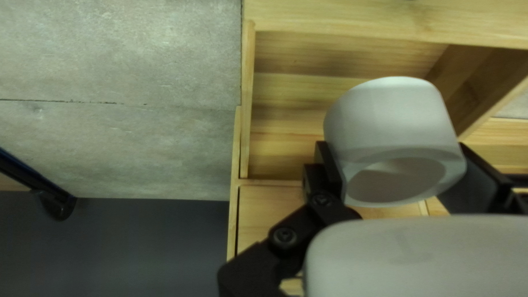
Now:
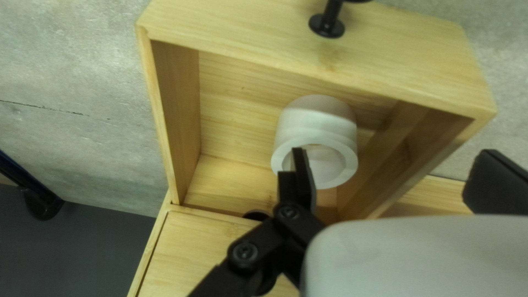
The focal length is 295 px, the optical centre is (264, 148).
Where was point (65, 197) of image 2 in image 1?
[78, 194]
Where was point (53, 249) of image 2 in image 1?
[76, 246]
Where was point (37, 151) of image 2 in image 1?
[55, 150]
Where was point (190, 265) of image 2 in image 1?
hidden
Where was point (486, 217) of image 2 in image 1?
on the gripper
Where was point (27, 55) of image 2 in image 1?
[62, 45]
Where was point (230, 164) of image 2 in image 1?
[277, 133]
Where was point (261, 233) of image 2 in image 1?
on the gripper
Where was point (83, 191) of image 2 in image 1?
[100, 184]
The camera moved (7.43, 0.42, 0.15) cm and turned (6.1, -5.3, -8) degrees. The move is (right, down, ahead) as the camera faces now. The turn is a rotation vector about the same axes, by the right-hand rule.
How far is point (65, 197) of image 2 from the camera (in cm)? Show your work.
In image 1: (78, 194)
Lens distortion: small
Without the rotation = (78, 194) rotated by (-6.1, 5.3, 8) degrees = (105, 200)
Parallax in x = 105 − 65 = 40 px
Pixels from centre = 105 − 264 = -159 px
Depth = (focal length × move right − pixels from centre × move ahead) ÷ parallax = (295 × 7.43 − (-159) × 0.15) ÷ 40 = (2191.85 − (-23.85)) ÷ 40 = 2215.7 ÷ 40 = 55.4 cm
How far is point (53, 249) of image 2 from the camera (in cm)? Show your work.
In image 1: (76, 246)
Lens distortion: small
Without the rotation = (76, 246) rotated by (-6.1, 5.3, 8) degrees = (93, 250)
Parallax in x = 93 − 53 = 40 px
Pixels from centre = 93 − 264 = -171 px
Depth = (focal length × move right − pixels from centre × move ahead) ÷ parallax = (295 × 7.43 − (-171) × 0.15) ÷ 40 = (2191.85 − (-25.65)) ÷ 40 = 2217.5 ÷ 40 = 55.4 cm
